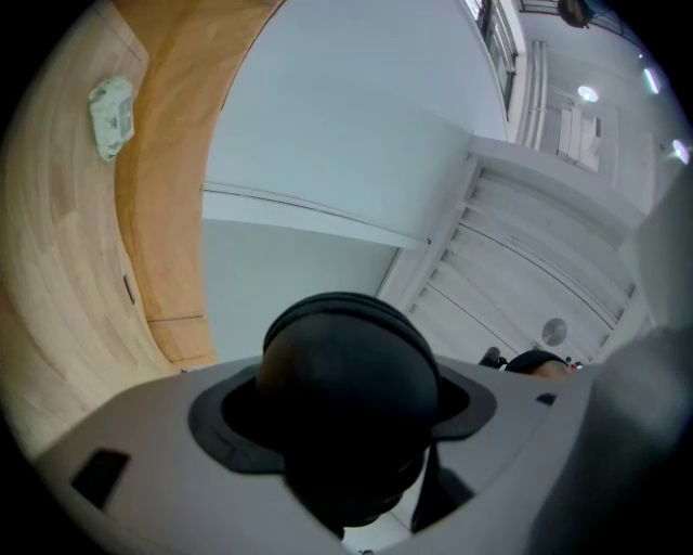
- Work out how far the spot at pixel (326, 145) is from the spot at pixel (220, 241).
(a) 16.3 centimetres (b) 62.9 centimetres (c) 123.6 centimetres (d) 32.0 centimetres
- b
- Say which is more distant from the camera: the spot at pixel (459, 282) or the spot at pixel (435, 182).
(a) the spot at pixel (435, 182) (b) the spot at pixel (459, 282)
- b
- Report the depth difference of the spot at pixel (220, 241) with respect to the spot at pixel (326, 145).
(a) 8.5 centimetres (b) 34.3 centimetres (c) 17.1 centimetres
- a
